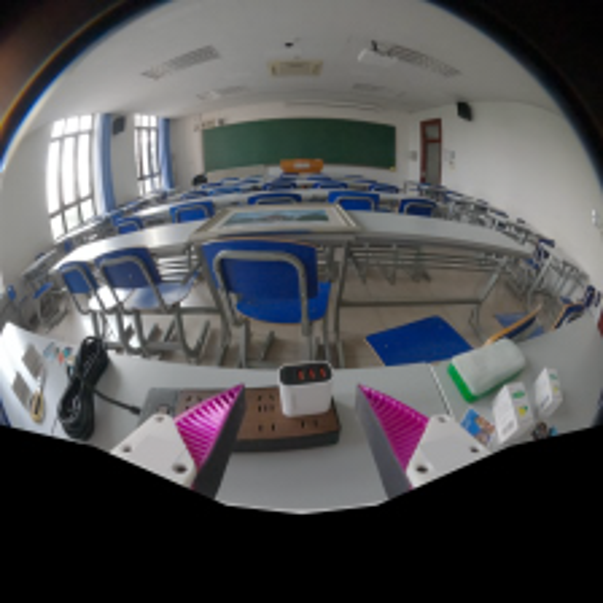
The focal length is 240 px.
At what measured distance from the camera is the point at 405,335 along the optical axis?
834 millimetres

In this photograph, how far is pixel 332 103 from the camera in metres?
4.612

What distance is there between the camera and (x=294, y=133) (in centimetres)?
510.7

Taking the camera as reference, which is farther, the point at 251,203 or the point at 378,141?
the point at 378,141

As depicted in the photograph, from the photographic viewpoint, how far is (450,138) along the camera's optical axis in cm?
354.2

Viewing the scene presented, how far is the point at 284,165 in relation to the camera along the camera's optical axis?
4618 mm

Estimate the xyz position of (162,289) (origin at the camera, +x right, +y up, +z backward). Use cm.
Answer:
(-76.4, 6.2, -113.5)

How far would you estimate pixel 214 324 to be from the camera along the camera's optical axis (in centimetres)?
163.9

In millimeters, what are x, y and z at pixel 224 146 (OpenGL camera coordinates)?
(-2100, 4194, -5154)

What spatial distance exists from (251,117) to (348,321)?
6.239 metres

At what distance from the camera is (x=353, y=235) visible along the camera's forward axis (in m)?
0.796

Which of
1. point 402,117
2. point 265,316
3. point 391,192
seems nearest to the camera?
point 265,316

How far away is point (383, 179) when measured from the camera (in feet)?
19.363

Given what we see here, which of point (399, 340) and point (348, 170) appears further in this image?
point (348, 170)

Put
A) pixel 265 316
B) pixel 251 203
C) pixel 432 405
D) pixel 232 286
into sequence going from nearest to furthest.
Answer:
pixel 432 405 < pixel 232 286 < pixel 265 316 < pixel 251 203

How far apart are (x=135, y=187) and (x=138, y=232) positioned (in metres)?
4.601

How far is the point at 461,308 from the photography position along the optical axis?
1767 millimetres

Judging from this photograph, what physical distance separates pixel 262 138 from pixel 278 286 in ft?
20.371

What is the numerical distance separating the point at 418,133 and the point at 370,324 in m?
6.456

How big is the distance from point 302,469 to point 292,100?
696.9 cm

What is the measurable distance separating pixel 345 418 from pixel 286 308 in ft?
2.440

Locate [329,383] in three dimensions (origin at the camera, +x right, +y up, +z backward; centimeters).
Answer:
(2.5, -7.4, -20.1)

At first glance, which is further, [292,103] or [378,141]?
[378,141]
